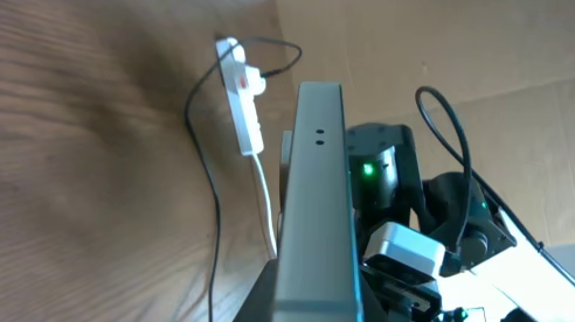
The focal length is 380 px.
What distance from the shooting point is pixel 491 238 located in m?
0.323

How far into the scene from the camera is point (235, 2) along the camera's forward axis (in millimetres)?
798

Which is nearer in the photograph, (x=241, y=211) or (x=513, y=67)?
(x=241, y=211)

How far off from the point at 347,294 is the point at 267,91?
2.744 ft

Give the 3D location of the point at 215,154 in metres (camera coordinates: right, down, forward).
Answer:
(-0.110, -0.010, 0.602)

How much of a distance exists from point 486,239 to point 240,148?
45.8cm

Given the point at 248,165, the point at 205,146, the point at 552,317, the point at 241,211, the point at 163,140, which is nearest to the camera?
the point at 552,317

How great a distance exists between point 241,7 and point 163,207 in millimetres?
538

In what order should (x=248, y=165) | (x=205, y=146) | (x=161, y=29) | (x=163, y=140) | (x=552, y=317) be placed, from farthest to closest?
(x=248, y=165) > (x=205, y=146) > (x=161, y=29) > (x=163, y=140) > (x=552, y=317)

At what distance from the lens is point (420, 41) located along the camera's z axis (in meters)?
0.979

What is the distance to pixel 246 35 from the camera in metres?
0.822

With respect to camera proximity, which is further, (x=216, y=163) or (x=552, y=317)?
(x=216, y=163)

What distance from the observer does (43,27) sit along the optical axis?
1.149 feet

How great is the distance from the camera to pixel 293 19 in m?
1.086

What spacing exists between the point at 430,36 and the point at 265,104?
1.596 ft

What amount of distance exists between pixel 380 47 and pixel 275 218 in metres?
0.564

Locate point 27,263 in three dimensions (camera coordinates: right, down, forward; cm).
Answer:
(-19.3, 7.6, 30.3)

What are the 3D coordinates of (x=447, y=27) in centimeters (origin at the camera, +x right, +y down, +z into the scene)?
(42.0, -35.3, 95.2)

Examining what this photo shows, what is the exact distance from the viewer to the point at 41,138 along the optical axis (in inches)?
12.99

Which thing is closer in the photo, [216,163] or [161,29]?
[161,29]

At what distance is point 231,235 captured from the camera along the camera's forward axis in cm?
60.3

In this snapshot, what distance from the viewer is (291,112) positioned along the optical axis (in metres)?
1.042

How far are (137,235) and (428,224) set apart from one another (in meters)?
0.294
